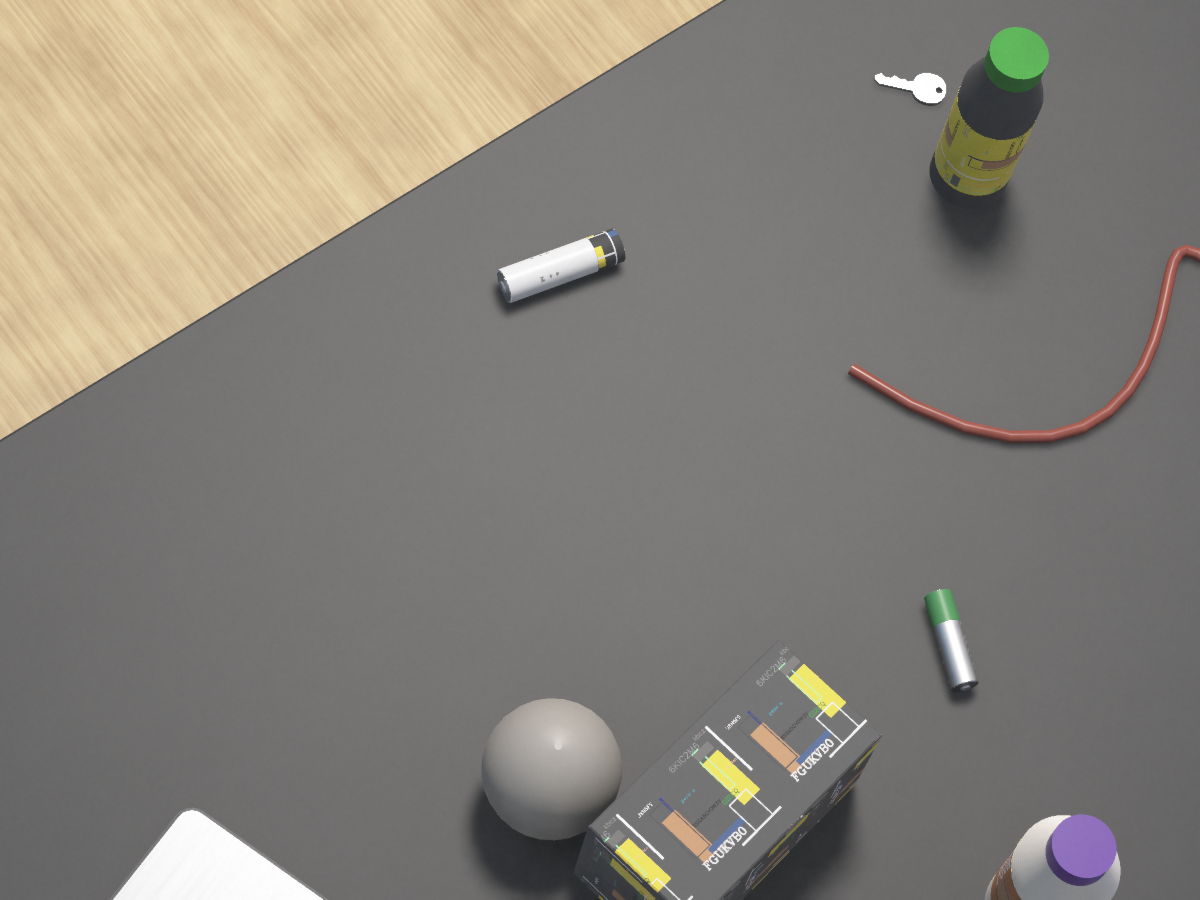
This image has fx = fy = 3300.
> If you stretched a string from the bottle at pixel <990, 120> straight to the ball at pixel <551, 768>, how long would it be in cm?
41cm
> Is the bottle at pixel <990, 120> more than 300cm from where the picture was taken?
No
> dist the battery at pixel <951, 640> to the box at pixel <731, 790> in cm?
17cm
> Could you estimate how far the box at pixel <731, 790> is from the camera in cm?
152cm
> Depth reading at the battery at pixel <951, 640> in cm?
163cm
